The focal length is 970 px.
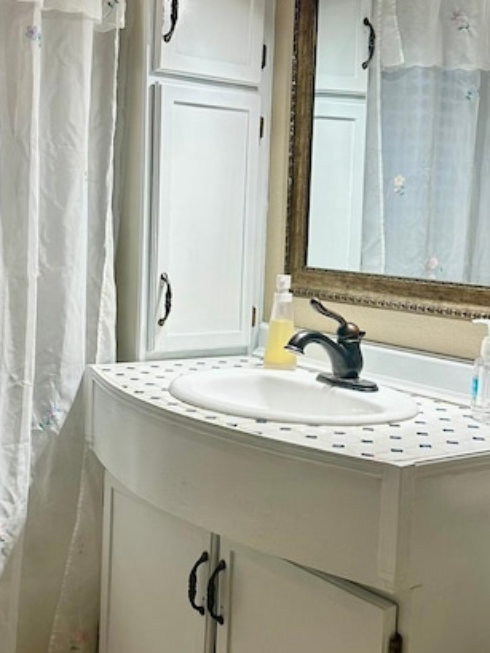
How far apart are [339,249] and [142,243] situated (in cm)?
45

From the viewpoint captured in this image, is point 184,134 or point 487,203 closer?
point 487,203

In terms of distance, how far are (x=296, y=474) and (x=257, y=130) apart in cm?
106

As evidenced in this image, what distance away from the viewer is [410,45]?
6.56 ft

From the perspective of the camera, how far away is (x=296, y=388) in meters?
2.03

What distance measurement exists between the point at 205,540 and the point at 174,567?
0.14m

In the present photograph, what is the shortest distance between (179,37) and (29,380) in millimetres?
841

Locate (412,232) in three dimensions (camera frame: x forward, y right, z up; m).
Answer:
(2.01, 0.34, 0.19)

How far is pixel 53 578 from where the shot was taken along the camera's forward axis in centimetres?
223

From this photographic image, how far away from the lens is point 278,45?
2338 mm

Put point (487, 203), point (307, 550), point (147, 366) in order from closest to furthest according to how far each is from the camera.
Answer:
point (307, 550), point (487, 203), point (147, 366)

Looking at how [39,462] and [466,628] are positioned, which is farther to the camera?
[39,462]

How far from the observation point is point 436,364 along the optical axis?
193 centimetres

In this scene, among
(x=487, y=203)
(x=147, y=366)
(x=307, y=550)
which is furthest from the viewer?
(x=147, y=366)

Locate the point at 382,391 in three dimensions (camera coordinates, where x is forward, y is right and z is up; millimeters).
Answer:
(1932, 272, -130)

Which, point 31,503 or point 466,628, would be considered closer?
point 466,628

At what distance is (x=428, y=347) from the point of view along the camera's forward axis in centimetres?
199

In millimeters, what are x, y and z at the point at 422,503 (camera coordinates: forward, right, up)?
(1449, 263, -263)

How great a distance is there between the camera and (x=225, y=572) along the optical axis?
6.00ft

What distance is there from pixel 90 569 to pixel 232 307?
2.31ft

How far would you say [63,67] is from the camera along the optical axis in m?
2.08

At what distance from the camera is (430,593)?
1495 millimetres

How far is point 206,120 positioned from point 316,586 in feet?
3.72
